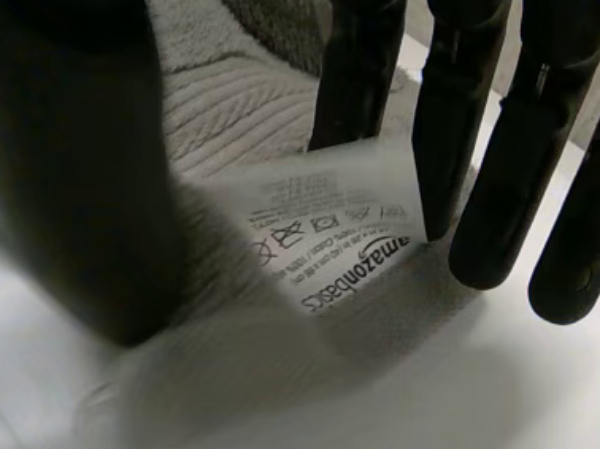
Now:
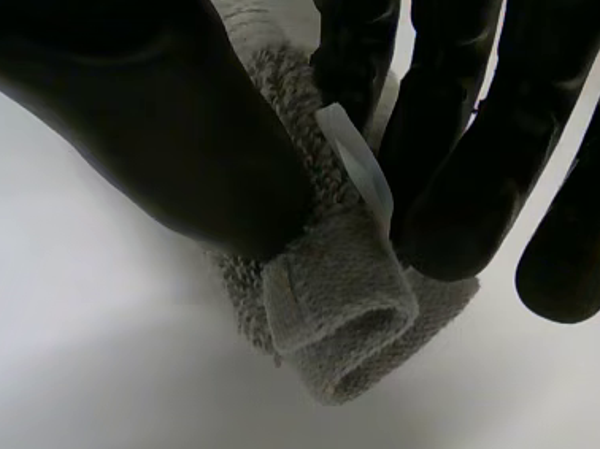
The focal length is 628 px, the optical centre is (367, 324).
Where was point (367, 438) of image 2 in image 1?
out of view
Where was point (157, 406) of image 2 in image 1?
out of view
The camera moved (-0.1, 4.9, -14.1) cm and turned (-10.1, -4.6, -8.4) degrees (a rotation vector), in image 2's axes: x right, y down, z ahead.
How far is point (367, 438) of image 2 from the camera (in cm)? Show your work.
In image 1: out of view, so can't triangulate
Estimated depth ≈ 18.9 cm
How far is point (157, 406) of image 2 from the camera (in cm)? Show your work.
In image 1: out of view, so can't triangulate
Estimated depth ≈ 16.3 cm
